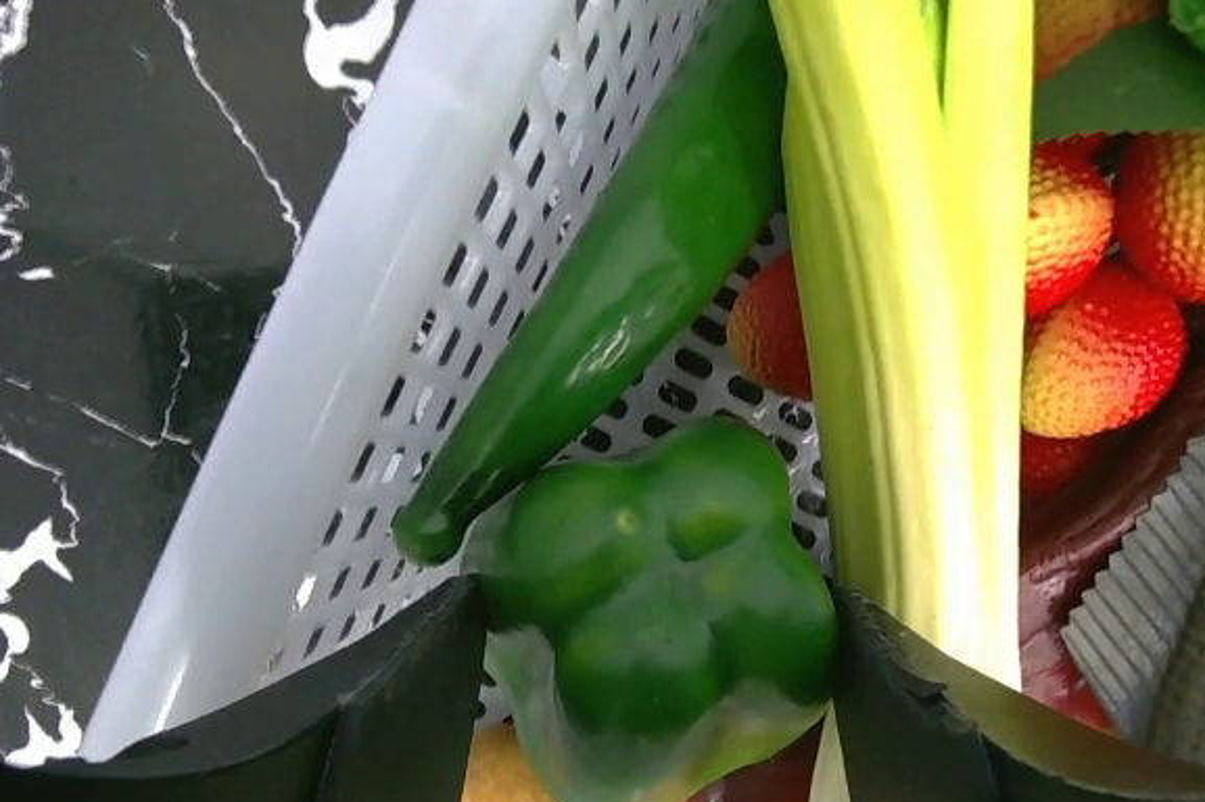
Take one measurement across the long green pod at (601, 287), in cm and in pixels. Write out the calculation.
Physical size: about 2.2 cm
Endpoints: (560, 262), (676, 333)
Apparent size = sqrt((676 - 560)^2 + (333 - 262)^2) = 136 px
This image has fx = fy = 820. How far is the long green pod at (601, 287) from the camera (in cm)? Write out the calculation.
Distance from the camera = focal length * physical size / apparent size = 820 * 2.2 / 136 = 13.3 cm
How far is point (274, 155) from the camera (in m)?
0.19
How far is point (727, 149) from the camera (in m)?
0.12
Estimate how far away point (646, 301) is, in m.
0.13
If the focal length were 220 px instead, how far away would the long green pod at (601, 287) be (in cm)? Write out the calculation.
Distance from the camera = focal length * physical size / apparent size = 220 * 2.2 / 136 = 3.6 cm
